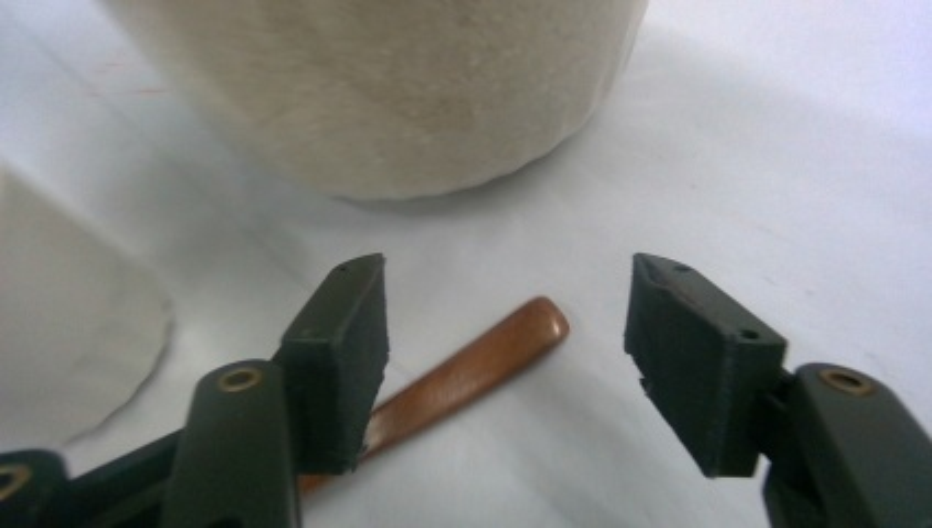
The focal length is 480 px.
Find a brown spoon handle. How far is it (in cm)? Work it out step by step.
Position in the image: (473, 368)
Edge pixels: (367, 446), (560, 311)
Size in pixels = √((560 - 367)² + (446 - 311)²) = 236 px
True size ≈ 6.7 cm
Distance from the camera = focal length · true size / size in pixels = 480 · 6.7 / 236 = 13.6 cm
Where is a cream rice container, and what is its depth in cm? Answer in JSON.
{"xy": [385, 89], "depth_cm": 11.1}
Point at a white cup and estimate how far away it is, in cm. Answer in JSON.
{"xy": [67, 320], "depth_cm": 11.7}
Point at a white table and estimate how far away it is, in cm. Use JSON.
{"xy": [792, 141], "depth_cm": 17.1}
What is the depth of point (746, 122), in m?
0.177
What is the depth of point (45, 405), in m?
0.123
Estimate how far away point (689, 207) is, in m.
0.162
